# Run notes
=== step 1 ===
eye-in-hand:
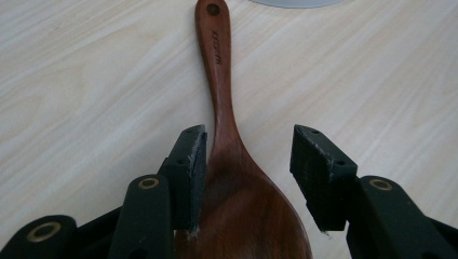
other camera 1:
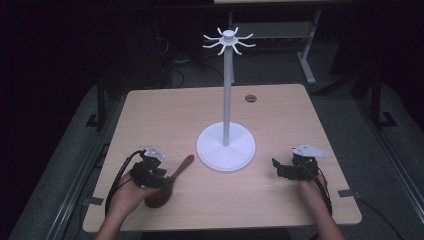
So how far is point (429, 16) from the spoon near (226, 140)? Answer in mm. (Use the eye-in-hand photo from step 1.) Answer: 200 millimetres.
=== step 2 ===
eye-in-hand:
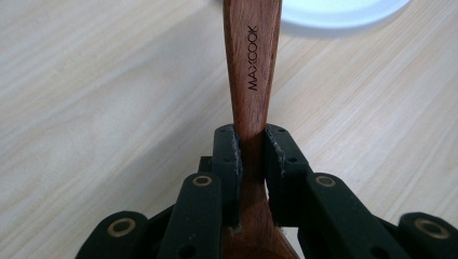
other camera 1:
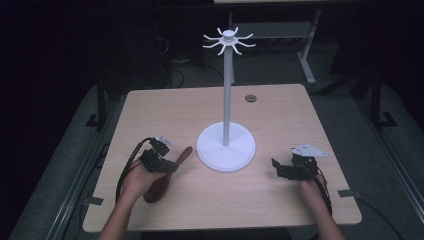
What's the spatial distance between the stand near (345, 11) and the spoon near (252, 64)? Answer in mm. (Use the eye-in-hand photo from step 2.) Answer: 118 millimetres.
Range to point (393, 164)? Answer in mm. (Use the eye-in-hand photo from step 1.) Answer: 158 millimetres.
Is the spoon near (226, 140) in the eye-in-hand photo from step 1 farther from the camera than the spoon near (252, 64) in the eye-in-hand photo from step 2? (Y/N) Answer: Y.
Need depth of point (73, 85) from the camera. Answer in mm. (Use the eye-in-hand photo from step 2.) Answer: 133 millimetres.
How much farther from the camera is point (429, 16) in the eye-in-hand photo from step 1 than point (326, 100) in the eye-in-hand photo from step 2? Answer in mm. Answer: 35 millimetres.
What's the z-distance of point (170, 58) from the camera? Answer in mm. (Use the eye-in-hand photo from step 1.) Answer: 156 millimetres.
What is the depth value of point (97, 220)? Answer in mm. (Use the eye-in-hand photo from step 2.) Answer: 124 millimetres.
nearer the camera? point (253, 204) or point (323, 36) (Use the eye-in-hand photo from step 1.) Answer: Point (253, 204).
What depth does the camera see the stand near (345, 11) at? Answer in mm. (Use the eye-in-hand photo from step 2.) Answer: 159 millimetres.
